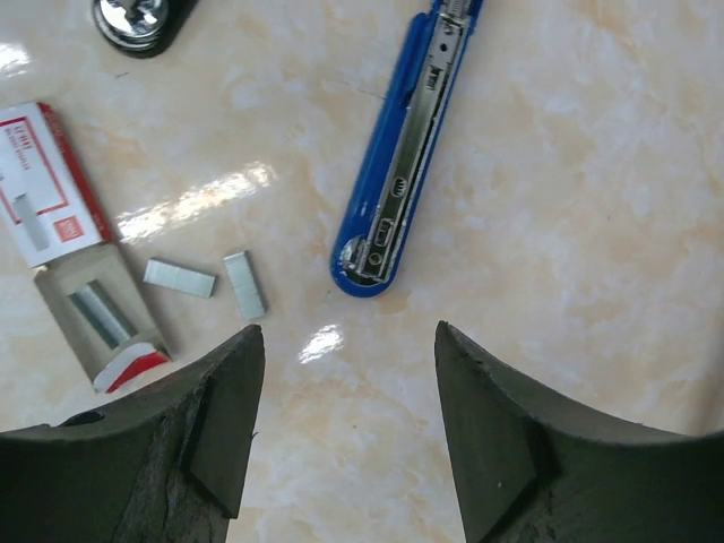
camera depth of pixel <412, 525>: 10.8 inches.
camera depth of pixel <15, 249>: 8.7 inches.
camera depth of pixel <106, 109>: 8.6 inches.
